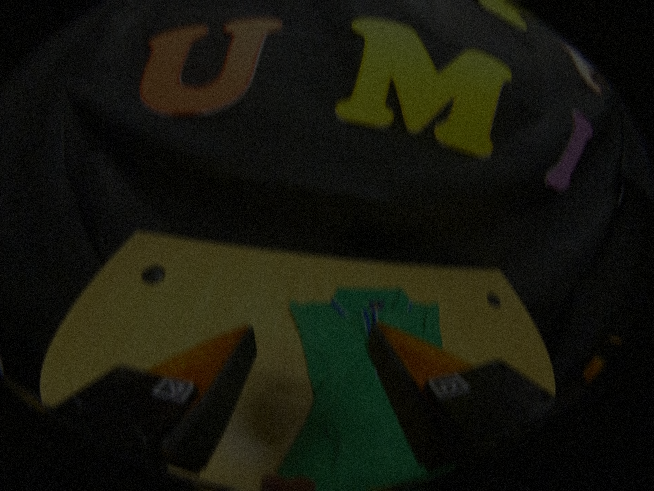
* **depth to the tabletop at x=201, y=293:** 14.4 in
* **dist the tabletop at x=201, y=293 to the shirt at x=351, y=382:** 12.6 in
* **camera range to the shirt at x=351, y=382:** 10.2 in
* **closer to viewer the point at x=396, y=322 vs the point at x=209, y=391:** The point at x=209, y=391
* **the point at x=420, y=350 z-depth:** 3.8 in
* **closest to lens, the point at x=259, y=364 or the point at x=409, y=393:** The point at x=409, y=393
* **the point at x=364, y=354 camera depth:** 11.8 in
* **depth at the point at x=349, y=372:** 10.7 in
